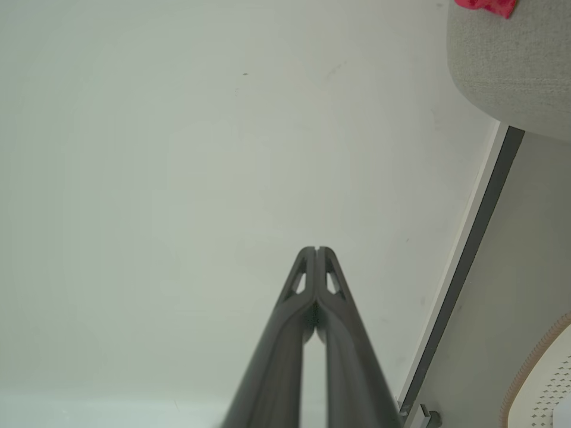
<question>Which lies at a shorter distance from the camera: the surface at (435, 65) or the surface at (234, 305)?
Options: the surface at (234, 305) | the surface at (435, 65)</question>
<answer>the surface at (435, 65)</answer>
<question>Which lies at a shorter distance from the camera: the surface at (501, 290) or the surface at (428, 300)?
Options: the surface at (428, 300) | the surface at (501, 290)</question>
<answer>the surface at (501, 290)</answer>
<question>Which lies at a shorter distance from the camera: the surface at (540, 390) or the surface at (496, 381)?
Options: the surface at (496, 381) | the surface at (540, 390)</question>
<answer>the surface at (540, 390)</answer>
